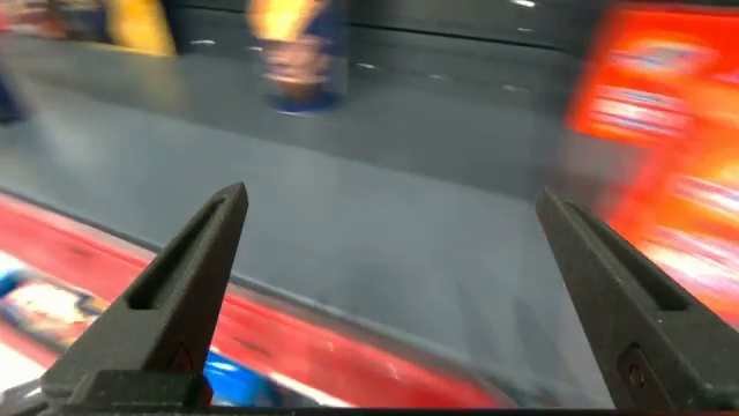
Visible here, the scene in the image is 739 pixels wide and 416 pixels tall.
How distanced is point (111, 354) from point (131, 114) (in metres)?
0.370

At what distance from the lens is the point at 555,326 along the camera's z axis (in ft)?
0.654

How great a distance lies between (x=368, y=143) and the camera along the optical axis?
33.2cm

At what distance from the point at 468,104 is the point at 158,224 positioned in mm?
305

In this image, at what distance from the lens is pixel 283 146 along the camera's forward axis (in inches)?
12.82

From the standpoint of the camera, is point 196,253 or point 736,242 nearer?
point 196,253

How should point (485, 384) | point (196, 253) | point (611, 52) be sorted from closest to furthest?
point (196, 253) < point (485, 384) < point (611, 52)

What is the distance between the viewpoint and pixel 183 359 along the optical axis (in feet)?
0.253

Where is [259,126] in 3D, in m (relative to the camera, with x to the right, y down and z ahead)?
(-0.101, -0.074, 0.350)

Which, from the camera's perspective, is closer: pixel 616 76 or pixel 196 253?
pixel 196 253

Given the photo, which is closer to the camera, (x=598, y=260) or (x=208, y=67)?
(x=598, y=260)

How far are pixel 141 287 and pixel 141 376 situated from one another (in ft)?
0.081

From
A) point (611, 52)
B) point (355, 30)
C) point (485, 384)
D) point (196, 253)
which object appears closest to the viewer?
point (196, 253)

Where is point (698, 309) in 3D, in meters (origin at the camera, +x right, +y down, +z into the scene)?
(0.067, 0.021, 0.076)

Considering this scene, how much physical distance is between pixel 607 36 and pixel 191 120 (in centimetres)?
37.3

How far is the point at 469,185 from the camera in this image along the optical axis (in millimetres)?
292

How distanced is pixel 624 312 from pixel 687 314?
11 mm

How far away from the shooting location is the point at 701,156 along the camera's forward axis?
0.178m

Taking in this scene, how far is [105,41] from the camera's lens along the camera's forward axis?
0.505 meters

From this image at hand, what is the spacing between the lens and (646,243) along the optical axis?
0.215 m

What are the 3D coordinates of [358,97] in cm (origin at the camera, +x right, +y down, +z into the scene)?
(-1.0, -11.4, 39.6)

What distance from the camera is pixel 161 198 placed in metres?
0.271

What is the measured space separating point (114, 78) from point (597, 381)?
528mm
